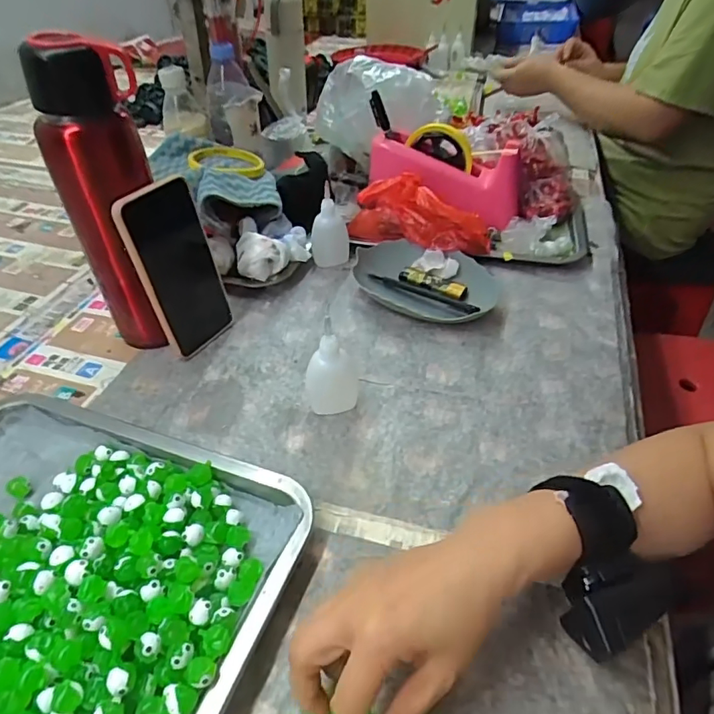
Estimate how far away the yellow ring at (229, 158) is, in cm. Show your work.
Endpoints: (189, 154), (265, 166)
Physical span ≈ 9.9 cm
Span in pixels = √((265 - 189)² + (166 - 154)²) = 77 px
Focal length ≈ 510 px
Depth = focal length × physical span / span in pixels = 510 × 9.9 / 77 = 65.6 cm
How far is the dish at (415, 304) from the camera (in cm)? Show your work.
Endpoints: (353, 267), (498, 299)
Physical span ≈ 16.7 cm
Span in pixels = √((498 - 353)² + (299 - 267)²) = 148 px
Depth = focal length × physical span / span in pixels = 510 × 16.7 / 148 = 57.5 cm
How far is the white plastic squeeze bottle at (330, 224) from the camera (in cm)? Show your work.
Endpoints: (327, 182), (327, 268)
Physical span ≈ 10.4 cm
Span in pixels = 268 - 182 = 86 px
Depth = focal length × physical span / span in pixels = 510 × 10.4 / 86 = 61.7 cm
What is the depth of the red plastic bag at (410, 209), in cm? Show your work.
Endpoints: (348, 226), (490, 245)
Physical span ≈ 17.1 cm
Span in pixels = √((490 - 348)² + (245 - 226)²) = 143 px
Depth = focal length × physical span / span in pixels = 510 × 17.1 / 143 = 61.0 cm
